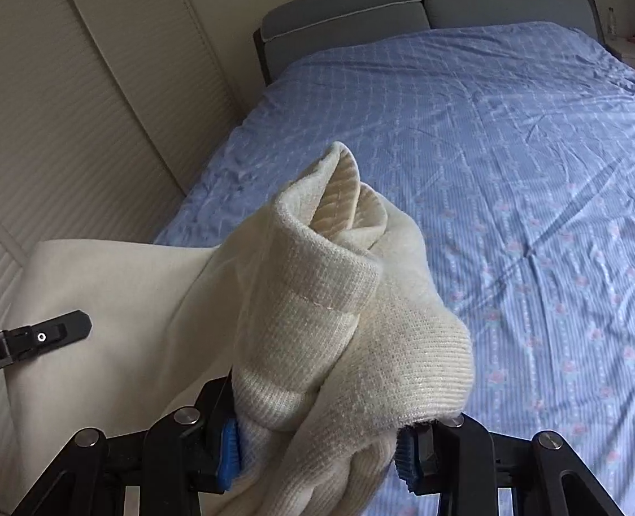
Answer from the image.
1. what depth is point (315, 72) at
138.7 centimetres.
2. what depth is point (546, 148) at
61.8 centimetres.
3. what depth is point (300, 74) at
141.8 centimetres.
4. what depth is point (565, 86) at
78.8 centimetres.
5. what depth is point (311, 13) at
151.6 centimetres.
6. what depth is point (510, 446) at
6.4 centimetres.
